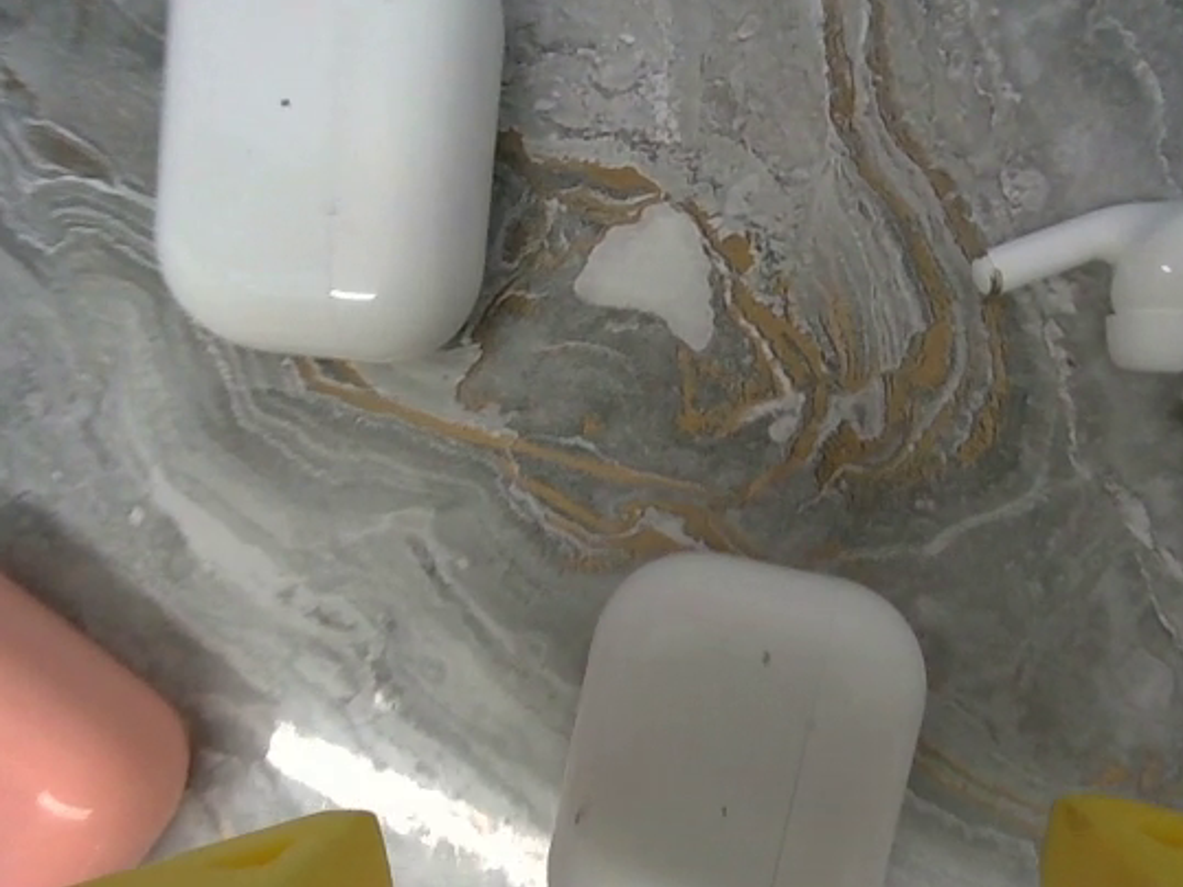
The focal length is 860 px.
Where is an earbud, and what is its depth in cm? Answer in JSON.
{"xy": [1173, 253], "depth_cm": 10.6}
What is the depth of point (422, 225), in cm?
11.0
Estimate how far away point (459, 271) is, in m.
0.115
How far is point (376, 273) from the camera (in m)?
0.110
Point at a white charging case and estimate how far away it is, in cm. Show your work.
Position in the image: (330, 117)
Edges: (161, 158), (490, 179)
Span in the image = √((490 - 161)² + (179 - 158)²) = 330 px
Physical span ≈ 4.2 cm
Depth = focal length · physical span / span in the image = 860 · 4.2 / 330 = 10.9 cm
